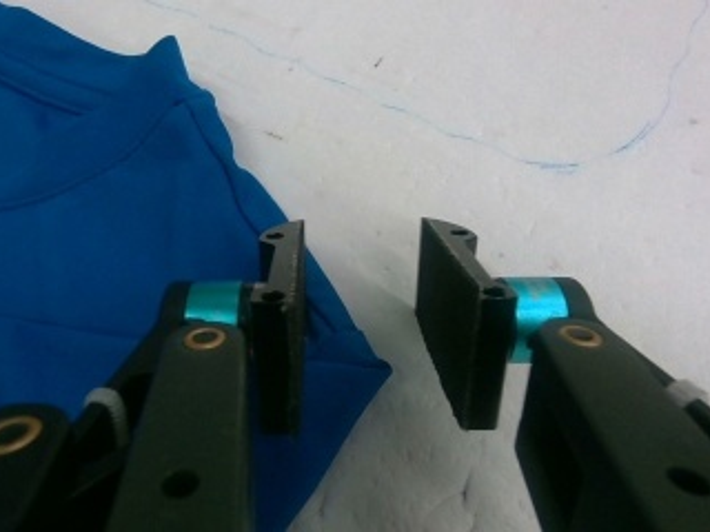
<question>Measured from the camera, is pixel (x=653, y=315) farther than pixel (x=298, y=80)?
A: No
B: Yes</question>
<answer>A: No</answer>
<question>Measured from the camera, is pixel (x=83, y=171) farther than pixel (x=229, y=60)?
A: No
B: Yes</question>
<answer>A: No</answer>
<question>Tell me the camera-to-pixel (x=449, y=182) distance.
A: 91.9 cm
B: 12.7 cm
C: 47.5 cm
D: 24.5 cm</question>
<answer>B: 12.7 cm</answer>
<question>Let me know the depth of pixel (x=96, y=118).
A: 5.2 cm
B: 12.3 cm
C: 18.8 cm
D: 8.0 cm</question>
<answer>B: 12.3 cm</answer>
